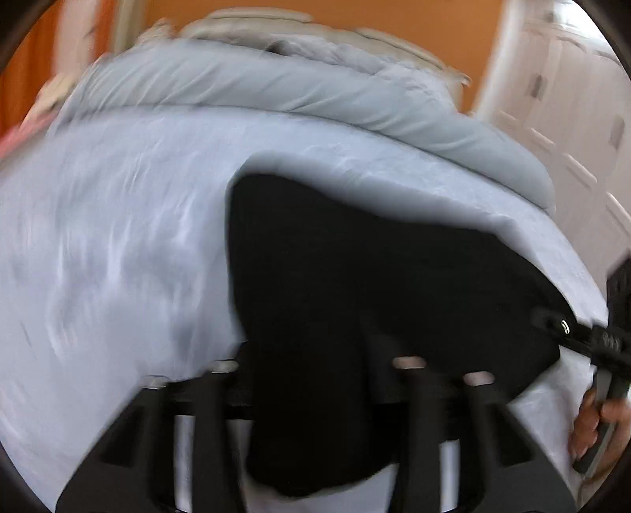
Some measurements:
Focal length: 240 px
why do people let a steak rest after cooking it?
resting lets the juices settle back into the meat, so less runs out when you slice it.
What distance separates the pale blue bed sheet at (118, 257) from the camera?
about 0.139 metres
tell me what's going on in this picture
a black cloth item is spread on a bed with pale bedding, with black gripper jaws in front of it and a hand holding a dark handle at the right edge.
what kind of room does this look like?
it looks like a bedroom, with an orange wall and pale cupboard doors in the background.
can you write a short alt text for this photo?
a gripper's jaws reach toward a dark piece of fabric lying on a bed.
